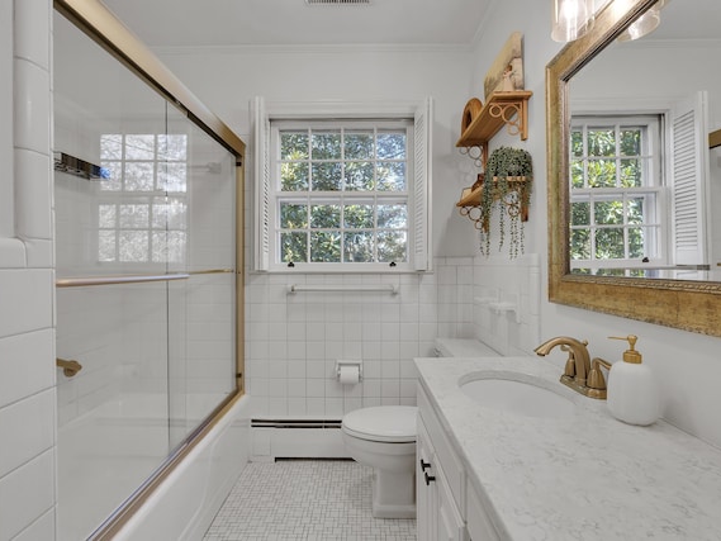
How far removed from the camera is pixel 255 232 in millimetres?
2278

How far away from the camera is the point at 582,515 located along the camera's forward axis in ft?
1.78

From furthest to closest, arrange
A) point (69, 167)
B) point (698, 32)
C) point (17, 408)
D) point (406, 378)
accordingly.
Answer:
point (406, 378), point (69, 167), point (698, 32), point (17, 408)

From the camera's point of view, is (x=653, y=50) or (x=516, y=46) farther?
(x=516, y=46)

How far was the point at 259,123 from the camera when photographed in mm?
2223

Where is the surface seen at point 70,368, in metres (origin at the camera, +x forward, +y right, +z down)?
(1.40, -1.11, 0.37)

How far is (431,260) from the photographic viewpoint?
2249mm

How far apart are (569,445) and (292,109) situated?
228 cm

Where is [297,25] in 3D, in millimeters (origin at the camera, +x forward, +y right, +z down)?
(2193, -376, -1445)

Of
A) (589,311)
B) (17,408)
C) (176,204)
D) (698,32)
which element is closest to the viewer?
(17,408)

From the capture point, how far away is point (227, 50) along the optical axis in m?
2.38

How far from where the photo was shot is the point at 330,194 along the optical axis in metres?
2.46

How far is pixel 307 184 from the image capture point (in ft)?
8.17

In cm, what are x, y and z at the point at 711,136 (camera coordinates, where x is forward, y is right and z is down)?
(78, 72, -28)

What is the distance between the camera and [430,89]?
2.41 meters

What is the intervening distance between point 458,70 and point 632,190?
1.76 meters

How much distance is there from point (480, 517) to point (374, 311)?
1718 mm

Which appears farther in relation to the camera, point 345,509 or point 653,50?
point 345,509

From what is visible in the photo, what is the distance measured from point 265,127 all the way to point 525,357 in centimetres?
192

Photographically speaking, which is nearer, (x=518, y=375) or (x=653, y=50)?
(x=653, y=50)

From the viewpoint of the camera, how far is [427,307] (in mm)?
2407

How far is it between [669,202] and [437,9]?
1.76 m

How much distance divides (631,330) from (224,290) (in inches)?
76.1
